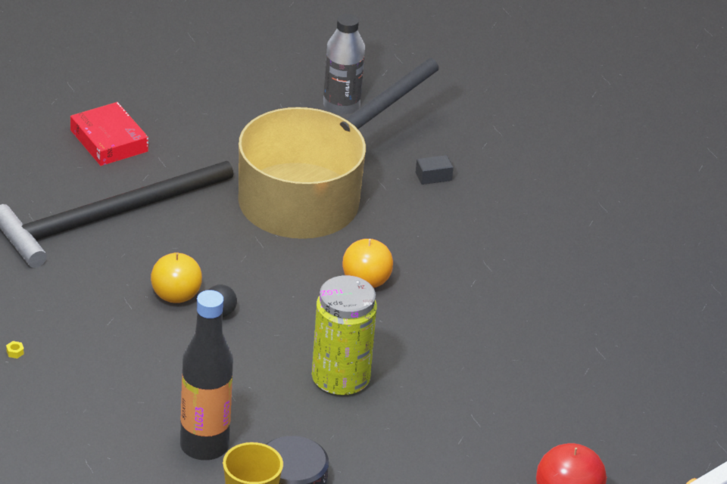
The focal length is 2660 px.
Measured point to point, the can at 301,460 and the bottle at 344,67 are 0.8 metres apart.
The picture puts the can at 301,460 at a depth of 3.2 metres.
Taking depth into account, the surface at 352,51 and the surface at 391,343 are 0.5 metres apart.
